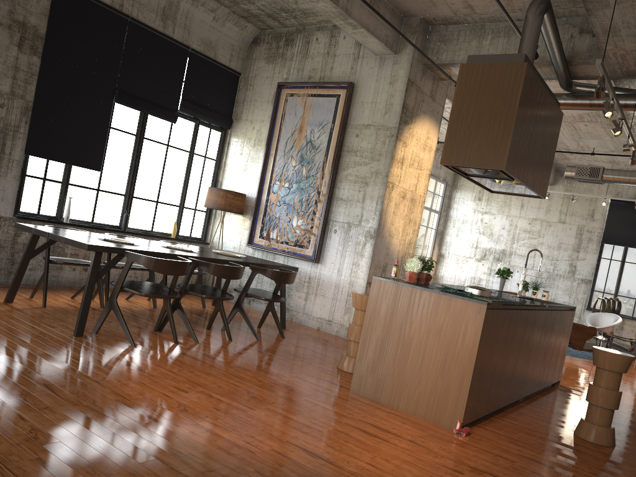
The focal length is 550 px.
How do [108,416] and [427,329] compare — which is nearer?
[108,416]

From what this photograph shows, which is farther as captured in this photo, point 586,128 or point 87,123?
point 586,128

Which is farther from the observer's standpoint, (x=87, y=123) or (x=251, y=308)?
(x=251, y=308)

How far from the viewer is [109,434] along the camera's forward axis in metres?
3.65

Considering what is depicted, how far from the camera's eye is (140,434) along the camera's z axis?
147 inches

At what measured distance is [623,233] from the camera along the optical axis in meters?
16.7

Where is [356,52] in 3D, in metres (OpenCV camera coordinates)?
(0.65, -3.47, 9.38)

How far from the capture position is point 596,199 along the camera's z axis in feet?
56.6

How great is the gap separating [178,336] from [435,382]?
3.25 meters

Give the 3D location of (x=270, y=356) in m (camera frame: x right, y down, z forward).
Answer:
(-0.58, 1.23, 6.72)

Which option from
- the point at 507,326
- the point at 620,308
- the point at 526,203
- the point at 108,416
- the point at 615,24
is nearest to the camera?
the point at 108,416

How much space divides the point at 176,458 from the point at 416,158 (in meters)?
7.17

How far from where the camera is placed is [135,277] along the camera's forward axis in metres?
9.75

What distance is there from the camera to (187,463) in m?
3.45

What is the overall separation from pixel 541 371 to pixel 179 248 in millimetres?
5304

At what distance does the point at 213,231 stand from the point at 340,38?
4.37m

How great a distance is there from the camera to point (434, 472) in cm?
410

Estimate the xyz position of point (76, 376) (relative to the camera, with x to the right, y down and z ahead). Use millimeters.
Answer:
(-2044, 1012, 4651)

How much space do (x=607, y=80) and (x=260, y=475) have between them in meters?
5.43

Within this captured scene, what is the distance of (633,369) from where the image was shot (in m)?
12.3

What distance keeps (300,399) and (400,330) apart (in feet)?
3.99

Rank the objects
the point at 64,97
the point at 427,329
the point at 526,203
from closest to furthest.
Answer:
the point at 427,329 < the point at 64,97 < the point at 526,203

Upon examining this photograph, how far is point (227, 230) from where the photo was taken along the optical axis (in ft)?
35.3
